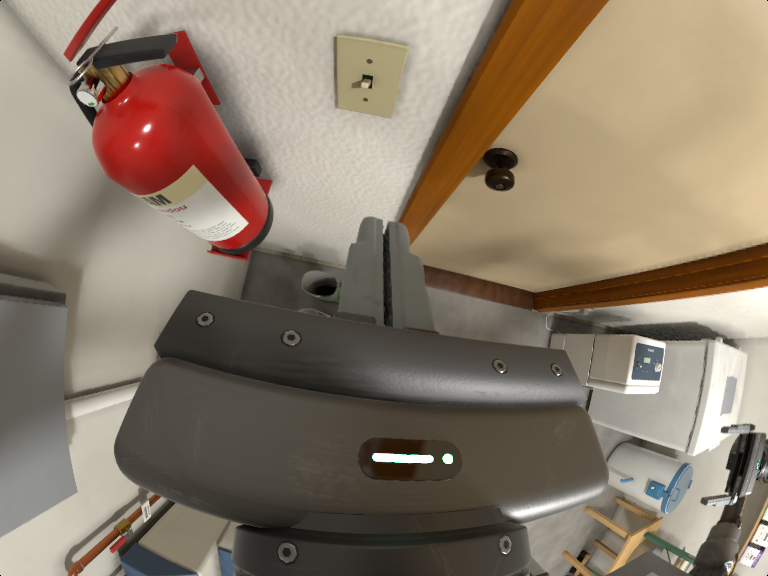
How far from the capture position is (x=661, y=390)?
0.882m

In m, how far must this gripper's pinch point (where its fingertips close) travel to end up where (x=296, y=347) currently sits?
0.102

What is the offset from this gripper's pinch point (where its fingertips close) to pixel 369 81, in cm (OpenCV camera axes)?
(-1.4, -18.6, 9.5)

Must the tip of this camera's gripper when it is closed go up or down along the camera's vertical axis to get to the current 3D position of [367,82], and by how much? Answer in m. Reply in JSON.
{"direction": "up", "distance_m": 0.181}

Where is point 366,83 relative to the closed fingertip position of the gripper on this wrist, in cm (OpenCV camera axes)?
(-1.6, -17.9, 9.1)

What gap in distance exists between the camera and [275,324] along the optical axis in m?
0.061

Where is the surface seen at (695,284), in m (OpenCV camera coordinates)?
(0.920, -0.010, 0.493)

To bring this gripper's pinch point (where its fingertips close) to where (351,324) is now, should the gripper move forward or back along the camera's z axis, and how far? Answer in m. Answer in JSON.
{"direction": "back", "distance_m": 0.084}

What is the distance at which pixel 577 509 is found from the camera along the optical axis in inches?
51.94

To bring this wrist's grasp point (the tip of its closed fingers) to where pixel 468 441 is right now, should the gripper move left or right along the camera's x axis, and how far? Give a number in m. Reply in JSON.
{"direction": "right", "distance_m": 0.018}

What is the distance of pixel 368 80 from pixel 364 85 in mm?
11

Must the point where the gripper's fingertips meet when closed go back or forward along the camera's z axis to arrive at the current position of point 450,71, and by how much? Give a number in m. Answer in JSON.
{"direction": "forward", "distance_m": 0.073}

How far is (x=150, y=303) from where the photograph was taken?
1.934 feet

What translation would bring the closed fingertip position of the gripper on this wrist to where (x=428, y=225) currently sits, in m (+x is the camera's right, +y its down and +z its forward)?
(0.138, -0.164, 0.714)

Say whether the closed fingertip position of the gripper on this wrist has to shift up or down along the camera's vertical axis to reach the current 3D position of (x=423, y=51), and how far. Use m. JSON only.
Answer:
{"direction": "up", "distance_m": 0.194}

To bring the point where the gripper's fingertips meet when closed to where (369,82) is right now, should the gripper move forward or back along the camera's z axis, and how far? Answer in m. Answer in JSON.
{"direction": "forward", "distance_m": 0.094}

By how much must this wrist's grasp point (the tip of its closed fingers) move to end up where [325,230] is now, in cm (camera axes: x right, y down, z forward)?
(-17.5, -14.6, 69.8)

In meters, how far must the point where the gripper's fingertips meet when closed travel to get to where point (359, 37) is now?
0.209
